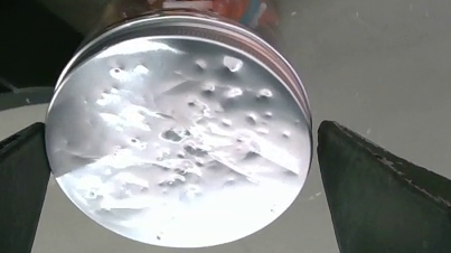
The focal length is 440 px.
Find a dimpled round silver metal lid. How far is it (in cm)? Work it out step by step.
Location: (178, 136)
Edges: (46, 133), (310, 133)
Apparent span = 310 - 46 = 264 px
True span ≈ 8.1 cm
Distance = focal length × true span / apparent span = 440 × 8.1 / 264 = 13.5 cm
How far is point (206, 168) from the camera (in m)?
0.139
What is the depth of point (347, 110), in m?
0.244
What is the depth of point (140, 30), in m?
0.126
